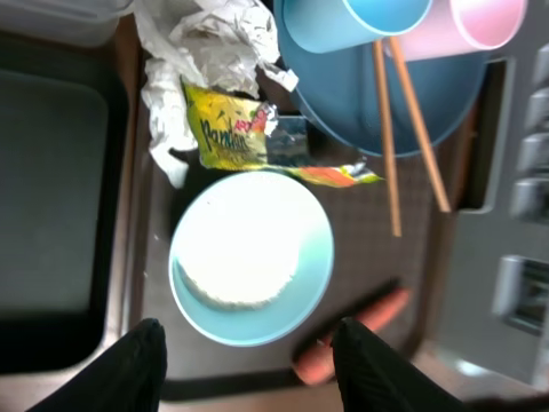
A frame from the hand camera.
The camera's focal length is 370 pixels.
- Tell me how to nudge the arm so it's aiming right at the black tray at column 4, row 109. (Unit: inches)
= 5.8 left, 1.0 up
- If I want the fingers aimed exactly at the carrot at column 313, row 366, how do I shift them without going forward? (Unit: inches)
= 2.3 right, 7.3 down
- Tell me how to nudge the arm so it's aiming right at the light blue plastic cup at column 328, row 24. (Unit: inches)
= 2.1 right, 2.9 up
- Estimate how much forward motion is left before the fingertips come level with the light blue plastic cup at column 328, row 24. (Unit: inches) Leave out the unit.
= 7.6
- Is the carrot at column 313, row 366 beyond where the jaws end up after a 4 in advance along their pointing direction? Yes or no?
= Yes.
- Along the gripper's forward direction, how far do the fingertips have left to the black tray at column 4, row 109? (Unit: inches) Leave out the unit.
= 6.2
